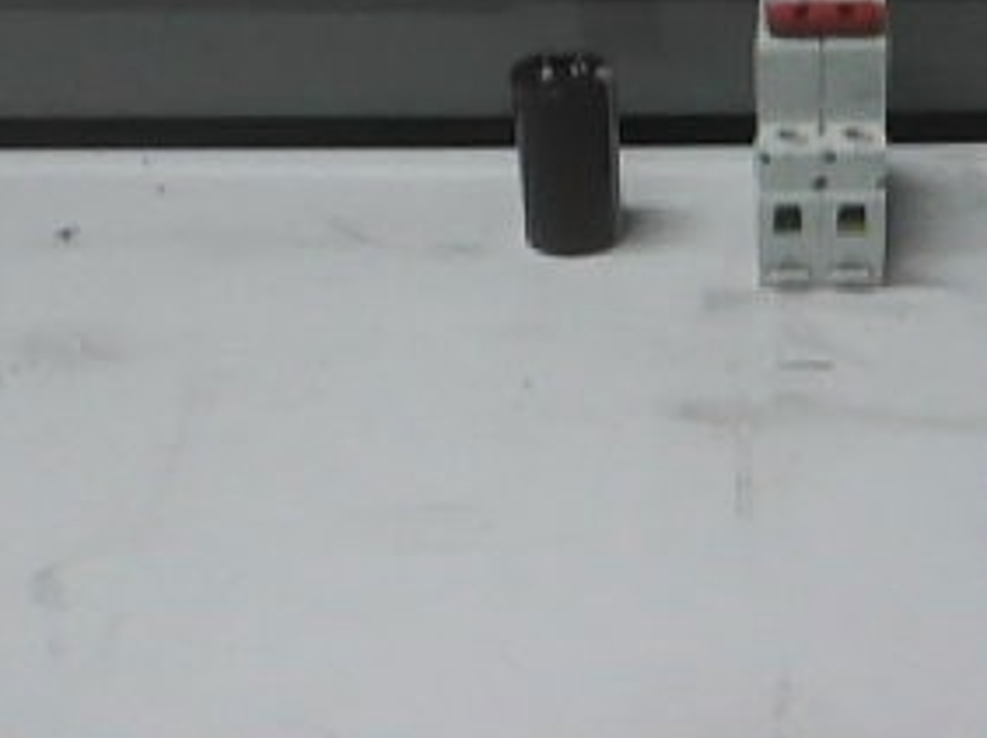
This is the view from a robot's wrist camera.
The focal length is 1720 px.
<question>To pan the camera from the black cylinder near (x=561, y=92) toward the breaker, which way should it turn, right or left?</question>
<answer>right</answer>
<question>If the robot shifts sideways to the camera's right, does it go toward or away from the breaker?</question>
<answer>toward</answer>
